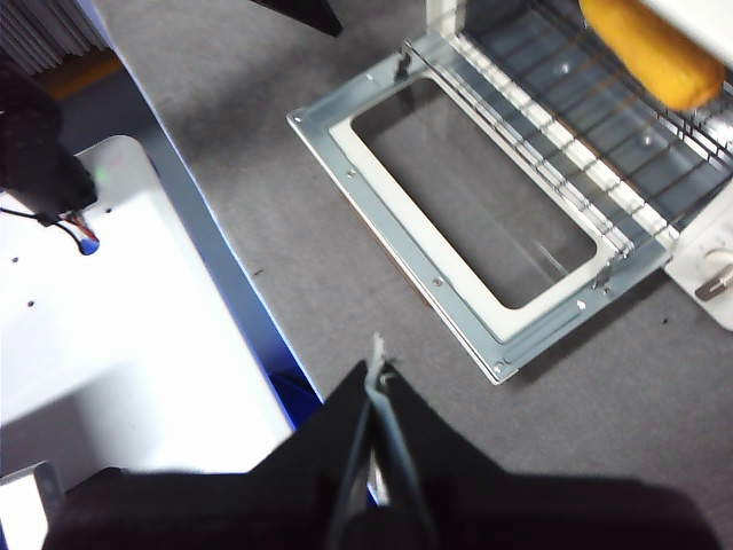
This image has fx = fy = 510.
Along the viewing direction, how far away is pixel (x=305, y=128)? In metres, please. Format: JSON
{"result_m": 0.440}
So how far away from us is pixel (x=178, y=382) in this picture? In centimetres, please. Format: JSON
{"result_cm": 41.1}
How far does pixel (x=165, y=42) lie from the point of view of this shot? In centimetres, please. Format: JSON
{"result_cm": 54.9}
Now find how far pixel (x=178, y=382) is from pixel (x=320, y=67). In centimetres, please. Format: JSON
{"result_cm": 33.3}
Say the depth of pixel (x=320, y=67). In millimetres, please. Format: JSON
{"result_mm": 525}
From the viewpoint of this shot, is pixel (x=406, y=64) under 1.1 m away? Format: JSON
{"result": true}
